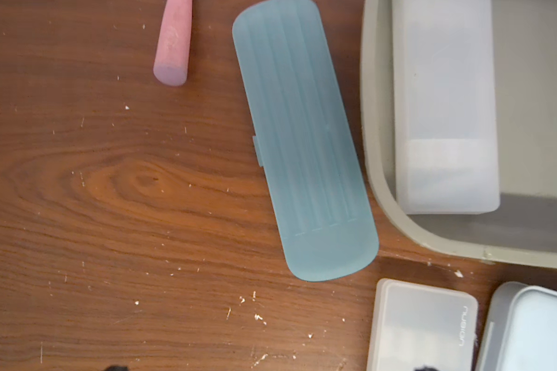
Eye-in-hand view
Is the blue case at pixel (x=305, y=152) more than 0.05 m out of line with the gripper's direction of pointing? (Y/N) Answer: N
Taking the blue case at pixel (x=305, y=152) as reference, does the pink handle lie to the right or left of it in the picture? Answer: left
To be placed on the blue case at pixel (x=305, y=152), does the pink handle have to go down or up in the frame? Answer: down
